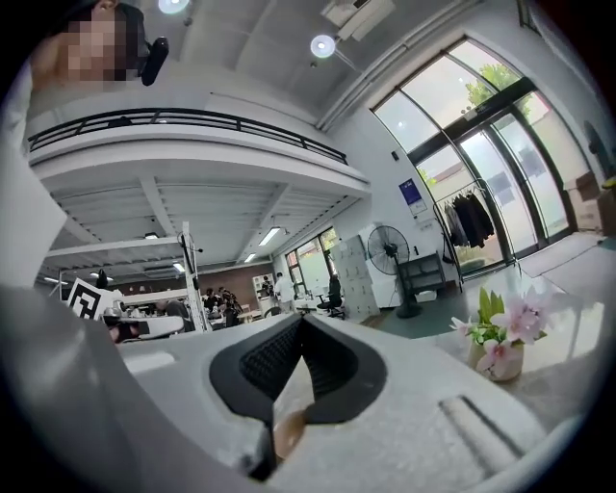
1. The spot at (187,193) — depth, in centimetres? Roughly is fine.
about 183 centimetres
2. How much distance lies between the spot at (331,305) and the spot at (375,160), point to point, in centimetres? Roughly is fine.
about 377 centimetres
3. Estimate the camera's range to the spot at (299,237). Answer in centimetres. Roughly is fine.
about 539 centimetres
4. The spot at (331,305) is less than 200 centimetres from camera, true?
no
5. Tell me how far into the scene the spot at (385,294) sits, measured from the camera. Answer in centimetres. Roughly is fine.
about 252 centimetres
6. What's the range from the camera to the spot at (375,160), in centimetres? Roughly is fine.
about 292 centimetres
